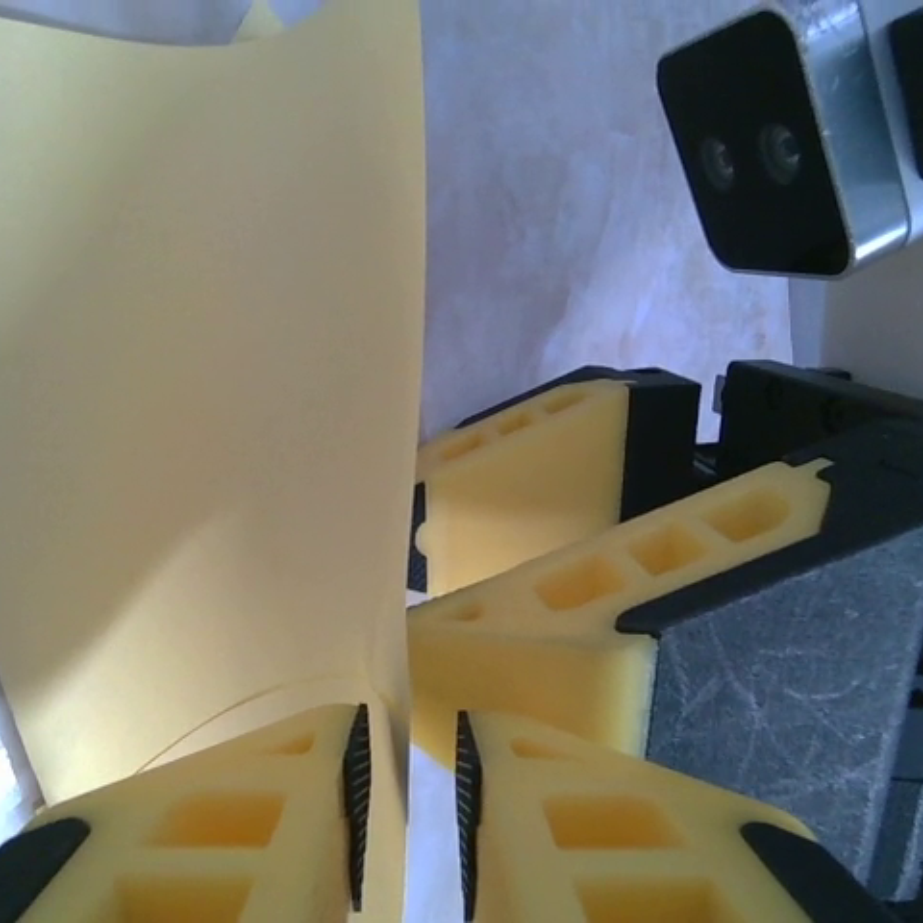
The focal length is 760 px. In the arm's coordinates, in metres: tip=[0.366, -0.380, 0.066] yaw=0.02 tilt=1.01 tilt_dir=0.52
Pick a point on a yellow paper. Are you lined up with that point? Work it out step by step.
Yellow paper: pixel (141, 258)
Where the gripper would land if it went straight down: (175, 672)
Error right in the picture: about -0.008 m
Error up in the picture: about 0.065 m
Picture right, in the arm's axes = (cos(yaw), sin(yaw)) = (cos(0.02), sin(0.02)) = (1.000, 0.020)
Picture up, in the arm's axes = (-sin(yaw), cos(yaw)) = (-0.020, 1.000)
Move = error right * picture right + error up * picture up = -0.008 * (1.000, 0.020) + 0.065 * (-0.020, 1.000) = (-0.009, 0.065) m
New position = tip + move = (0.366, -0.380) + (-0.009, 0.065) = (0.357, -0.315) m
Length of the move = sqrt((-0.009)^2 + 0.065^2) = 0.066 m
Lined up (within 0.02 m)? 0.066 >= 0.02, so no
